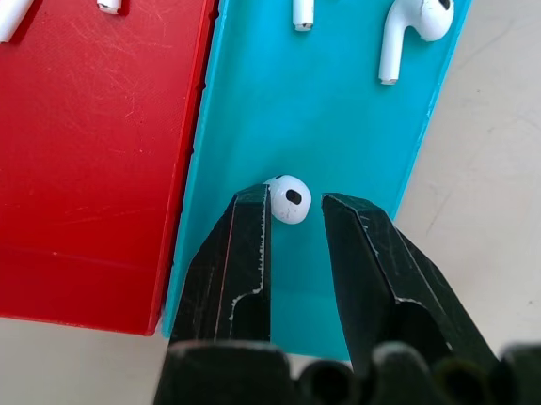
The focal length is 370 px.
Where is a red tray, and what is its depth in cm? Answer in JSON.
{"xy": [86, 101], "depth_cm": 11.3}
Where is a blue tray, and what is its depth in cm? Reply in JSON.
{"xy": [297, 104], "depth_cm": 11.9}
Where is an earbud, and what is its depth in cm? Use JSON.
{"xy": [422, 7], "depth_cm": 10.7}
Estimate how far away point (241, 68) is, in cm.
11.5
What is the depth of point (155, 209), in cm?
12.5
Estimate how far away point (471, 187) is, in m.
0.139
